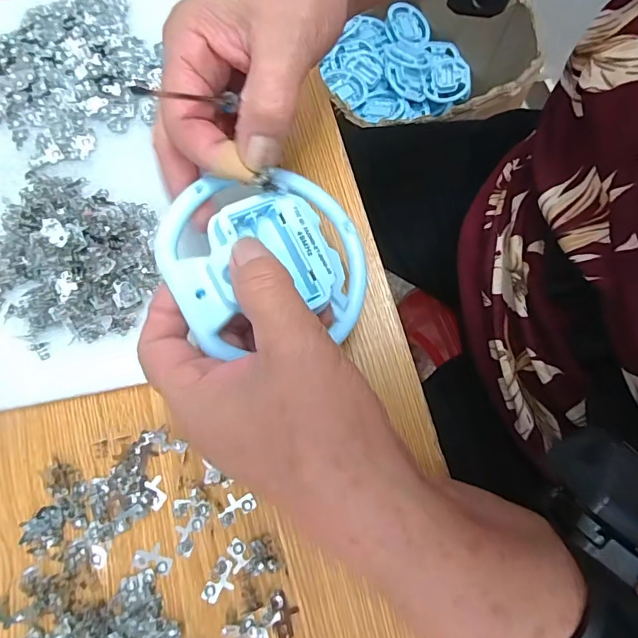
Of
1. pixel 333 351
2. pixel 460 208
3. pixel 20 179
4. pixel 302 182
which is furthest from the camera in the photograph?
pixel 460 208

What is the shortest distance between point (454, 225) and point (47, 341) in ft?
1.563

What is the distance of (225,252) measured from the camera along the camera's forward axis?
0.660 ft

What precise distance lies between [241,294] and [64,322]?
150mm

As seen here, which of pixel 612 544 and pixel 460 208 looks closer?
pixel 612 544

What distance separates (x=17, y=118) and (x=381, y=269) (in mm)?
270

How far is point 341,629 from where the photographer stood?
24.5 cm

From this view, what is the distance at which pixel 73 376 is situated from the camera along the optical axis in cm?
27.3

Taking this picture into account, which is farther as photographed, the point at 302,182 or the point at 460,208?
the point at 460,208

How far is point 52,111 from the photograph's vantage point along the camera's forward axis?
0.311m

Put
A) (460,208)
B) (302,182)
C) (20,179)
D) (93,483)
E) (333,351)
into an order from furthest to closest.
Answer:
(460,208) > (20,179) > (93,483) > (302,182) > (333,351)

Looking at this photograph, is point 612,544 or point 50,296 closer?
point 612,544

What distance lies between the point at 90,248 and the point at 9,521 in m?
0.155

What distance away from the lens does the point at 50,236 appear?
0.272m

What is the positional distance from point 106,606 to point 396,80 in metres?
0.981

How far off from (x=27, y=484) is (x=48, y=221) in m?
0.149

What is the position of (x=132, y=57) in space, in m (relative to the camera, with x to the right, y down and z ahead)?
(-0.132, -0.189, 0.317)

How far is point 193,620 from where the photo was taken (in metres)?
0.251

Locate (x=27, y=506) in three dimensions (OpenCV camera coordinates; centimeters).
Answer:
(-15.8, 9.9, 26.9)

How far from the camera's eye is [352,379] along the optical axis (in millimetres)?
166

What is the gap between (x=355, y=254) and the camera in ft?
0.793

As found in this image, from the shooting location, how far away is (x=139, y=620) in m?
0.251

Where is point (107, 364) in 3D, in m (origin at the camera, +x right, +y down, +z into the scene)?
(-0.120, 0.024, 0.273)
